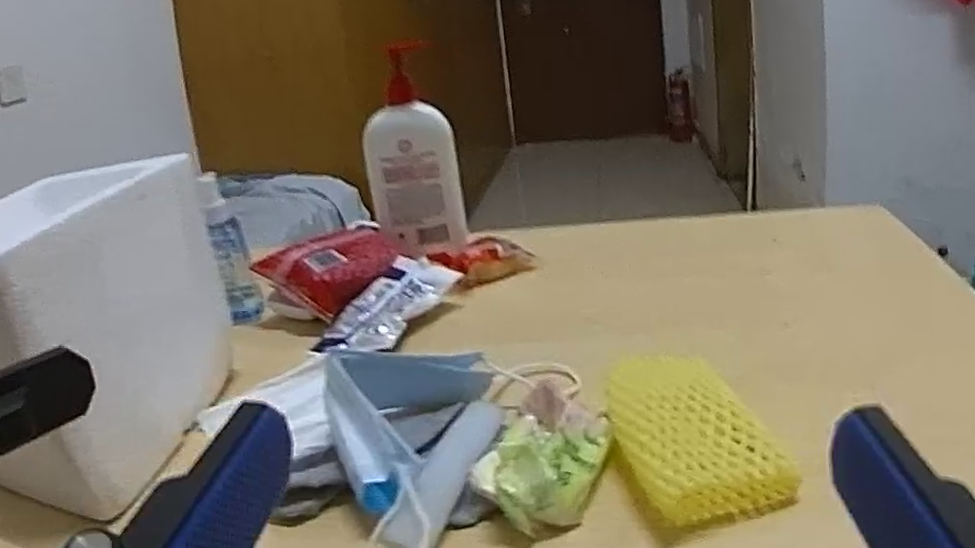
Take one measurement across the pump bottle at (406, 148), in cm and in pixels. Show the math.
True size ≈ 8.2 cm
Opposite edges: (364, 156), (454, 141)
Apparent size = √((454 − 364)² + (156 − 141)²) = 91 px
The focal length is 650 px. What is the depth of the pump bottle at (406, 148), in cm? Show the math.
Distance = focal length × true size / apparent size = 650 × 8.2 / 91 = 58.6 cm
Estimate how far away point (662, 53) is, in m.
4.14
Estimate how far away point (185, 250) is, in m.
0.37
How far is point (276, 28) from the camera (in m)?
1.70
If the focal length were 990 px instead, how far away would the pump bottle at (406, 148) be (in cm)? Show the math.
Distance = focal length × true size / apparent size = 990 × 8.2 / 91 = 89.2 cm
